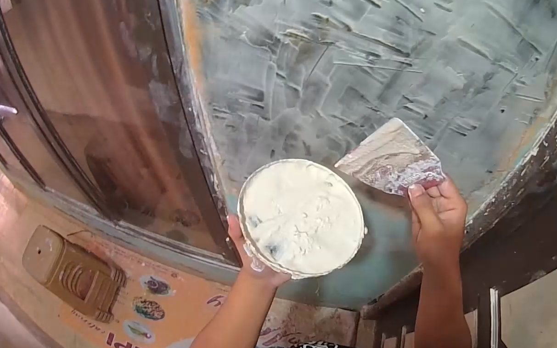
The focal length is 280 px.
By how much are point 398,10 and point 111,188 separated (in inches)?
68.72

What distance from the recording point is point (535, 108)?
277 mm

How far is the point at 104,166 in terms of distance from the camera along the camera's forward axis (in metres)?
1.38

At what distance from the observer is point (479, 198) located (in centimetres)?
45.6

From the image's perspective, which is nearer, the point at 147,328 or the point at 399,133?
the point at 399,133

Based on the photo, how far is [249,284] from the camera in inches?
14.30

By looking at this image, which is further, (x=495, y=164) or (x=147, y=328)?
(x=147, y=328)

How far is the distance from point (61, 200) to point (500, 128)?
1.99 metres

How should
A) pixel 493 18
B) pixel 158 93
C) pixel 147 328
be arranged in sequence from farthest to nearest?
pixel 147 328
pixel 158 93
pixel 493 18

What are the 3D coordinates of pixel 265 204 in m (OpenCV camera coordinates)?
(-0.016, 0.036, 0.335)

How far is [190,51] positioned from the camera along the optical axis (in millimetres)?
378

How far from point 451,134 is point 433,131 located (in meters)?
0.03

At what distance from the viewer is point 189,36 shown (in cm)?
35.8

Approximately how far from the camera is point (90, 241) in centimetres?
163.1

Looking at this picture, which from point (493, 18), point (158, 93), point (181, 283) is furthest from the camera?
point (181, 283)

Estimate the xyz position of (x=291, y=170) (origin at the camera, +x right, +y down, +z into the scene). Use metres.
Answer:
(0.016, -0.005, 0.368)

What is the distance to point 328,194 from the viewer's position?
0.36 metres

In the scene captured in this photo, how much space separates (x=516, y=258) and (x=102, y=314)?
1.84 m

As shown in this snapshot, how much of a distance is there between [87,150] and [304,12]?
149.1 cm

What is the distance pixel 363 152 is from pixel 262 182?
0.13m

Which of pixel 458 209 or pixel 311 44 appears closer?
pixel 458 209

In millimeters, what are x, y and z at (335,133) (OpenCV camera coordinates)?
(89, -64, 436)

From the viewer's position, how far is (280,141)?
488mm
